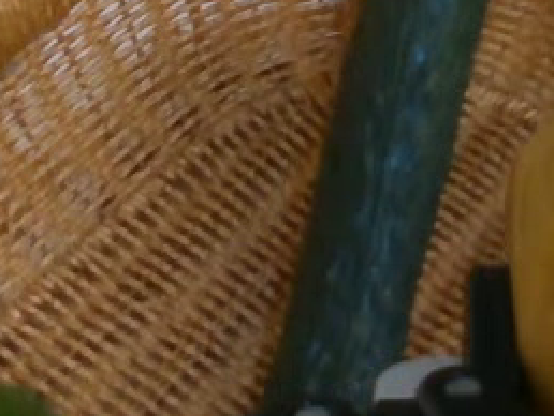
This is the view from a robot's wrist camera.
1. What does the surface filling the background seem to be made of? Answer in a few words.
woven wicker or rattan
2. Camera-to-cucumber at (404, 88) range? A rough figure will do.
0.37m
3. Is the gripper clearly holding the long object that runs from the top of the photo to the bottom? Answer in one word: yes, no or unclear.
unclear
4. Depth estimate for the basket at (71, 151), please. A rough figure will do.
0.43m
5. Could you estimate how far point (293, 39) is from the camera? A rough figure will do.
0.46m
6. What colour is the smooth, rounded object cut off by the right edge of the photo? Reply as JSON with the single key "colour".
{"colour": "yellow"}
